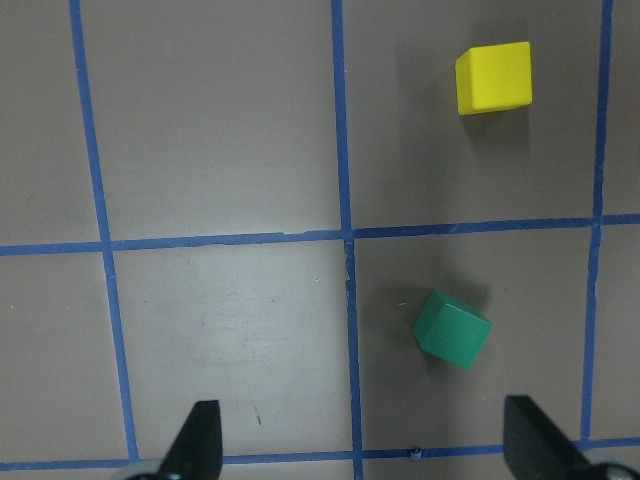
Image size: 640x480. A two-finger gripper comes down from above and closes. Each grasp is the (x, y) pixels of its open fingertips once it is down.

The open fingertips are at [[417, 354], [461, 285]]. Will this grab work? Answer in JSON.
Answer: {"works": true}

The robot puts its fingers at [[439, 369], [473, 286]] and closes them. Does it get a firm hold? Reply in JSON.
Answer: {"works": true}

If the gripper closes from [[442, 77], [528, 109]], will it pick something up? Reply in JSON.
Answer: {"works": true}

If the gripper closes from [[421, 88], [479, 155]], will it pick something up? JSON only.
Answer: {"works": false, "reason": "slips"}

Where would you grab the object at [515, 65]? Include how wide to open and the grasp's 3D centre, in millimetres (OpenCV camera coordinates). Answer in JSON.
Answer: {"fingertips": [[455, 50], [519, 113]], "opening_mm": 80, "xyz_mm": [146, -141, 410]}

